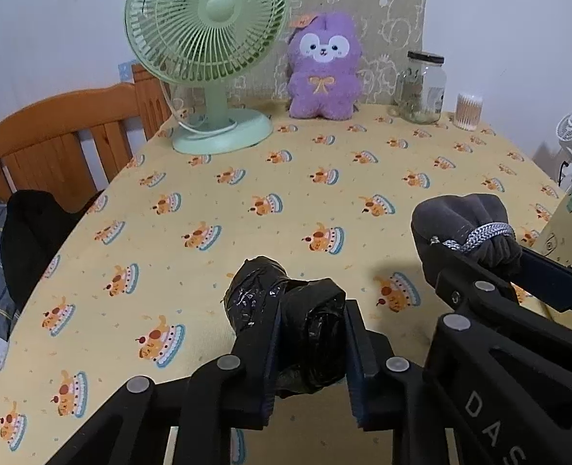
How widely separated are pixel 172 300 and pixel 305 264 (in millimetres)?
115

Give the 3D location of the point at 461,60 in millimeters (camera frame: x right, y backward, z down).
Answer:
(396, -518, -401)

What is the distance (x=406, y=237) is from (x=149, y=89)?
1.958ft

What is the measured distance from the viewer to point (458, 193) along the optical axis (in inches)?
12.72

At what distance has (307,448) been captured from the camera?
0.137m

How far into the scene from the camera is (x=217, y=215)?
31.1 cm

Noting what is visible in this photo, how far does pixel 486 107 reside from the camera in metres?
0.581

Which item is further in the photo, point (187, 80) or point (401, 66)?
point (401, 66)

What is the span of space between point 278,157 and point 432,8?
1.628 ft

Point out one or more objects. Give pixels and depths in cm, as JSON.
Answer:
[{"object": "black lid", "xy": [426, 58], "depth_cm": 43.4}, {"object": "purple plush rabbit", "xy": [323, 66], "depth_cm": 47.3}, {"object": "grey velvet drawstring pouch", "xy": [460, 223], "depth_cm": 12.1}, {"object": "green plastic desk fan", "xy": [207, 35], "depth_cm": 29.0}]

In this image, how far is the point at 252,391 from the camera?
67 millimetres

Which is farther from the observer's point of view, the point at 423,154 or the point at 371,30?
the point at 371,30

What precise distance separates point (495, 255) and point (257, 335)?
0.338ft

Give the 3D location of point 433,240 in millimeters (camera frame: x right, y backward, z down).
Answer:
(70, -131, 4)

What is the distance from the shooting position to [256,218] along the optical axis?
303 mm

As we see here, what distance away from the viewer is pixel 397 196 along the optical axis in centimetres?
32.3

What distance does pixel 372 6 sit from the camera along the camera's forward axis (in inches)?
18.45

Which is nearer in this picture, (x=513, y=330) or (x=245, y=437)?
(x=513, y=330)
